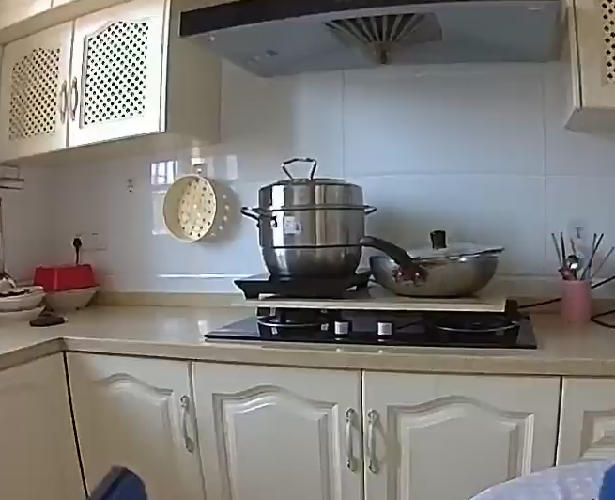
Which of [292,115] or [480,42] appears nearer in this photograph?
[480,42]

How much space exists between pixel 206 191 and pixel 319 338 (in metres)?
0.807

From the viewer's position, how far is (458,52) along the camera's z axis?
4.978ft

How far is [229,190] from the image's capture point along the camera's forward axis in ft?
6.203

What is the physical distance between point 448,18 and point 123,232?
1363 mm

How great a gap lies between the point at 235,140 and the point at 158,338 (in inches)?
30.00

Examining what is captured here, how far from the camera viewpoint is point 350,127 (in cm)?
174.0

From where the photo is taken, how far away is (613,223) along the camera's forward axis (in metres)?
1.468

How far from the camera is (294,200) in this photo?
1.439m

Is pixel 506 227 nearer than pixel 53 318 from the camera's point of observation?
Yes

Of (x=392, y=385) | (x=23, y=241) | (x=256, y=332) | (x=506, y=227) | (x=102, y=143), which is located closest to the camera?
(x=392, y=385)

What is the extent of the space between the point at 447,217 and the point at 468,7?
2.131 feet

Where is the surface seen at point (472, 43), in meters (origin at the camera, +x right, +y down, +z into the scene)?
(0.423, -0.556, 1.426)

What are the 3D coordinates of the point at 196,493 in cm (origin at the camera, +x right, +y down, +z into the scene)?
(-28.7, 59.6, 133.1)

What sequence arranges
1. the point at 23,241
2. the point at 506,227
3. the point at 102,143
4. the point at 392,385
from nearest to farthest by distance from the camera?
the point at 392,385 < the point at 506,227 < the point at 102,143 < the point at 23,241

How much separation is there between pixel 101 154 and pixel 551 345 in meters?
1.570

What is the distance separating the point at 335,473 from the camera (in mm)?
1199

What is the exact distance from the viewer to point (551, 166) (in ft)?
5.023

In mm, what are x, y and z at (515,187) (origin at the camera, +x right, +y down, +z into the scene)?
(585, -186, 1568)

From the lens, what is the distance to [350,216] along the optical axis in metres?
1.481

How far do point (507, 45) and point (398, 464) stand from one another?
109.1 centimetres

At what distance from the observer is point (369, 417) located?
1.163 metres

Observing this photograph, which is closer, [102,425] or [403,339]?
[403,339]
